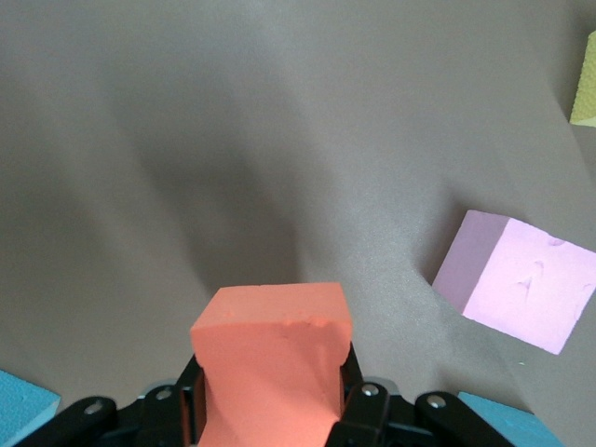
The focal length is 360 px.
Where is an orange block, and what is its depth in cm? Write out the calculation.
Location: (272, 344)
Opposite edges: (201, 365), (340, 365)
Apparent size = 340 - 201 = 139 px
Physical size: about 5.2 cm
Depth = focal length * physical size / apparent size = 360 * 5.2 / 139 = 13.5 cm
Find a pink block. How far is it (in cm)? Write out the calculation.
Location: (514, 278)
Opposite edges: (495, 328), (538, 229)
Apparent size = sqrt((538 - 495)^2 + (328 - 229)^2) = 108 px
Physical size: about 6.1 cm
Depth = focal length * physical size / apparent size = 360 * 6.1 / 108 = 20.3 cm
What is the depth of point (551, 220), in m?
0.252
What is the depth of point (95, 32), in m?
0.256
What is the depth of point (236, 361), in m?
0.133
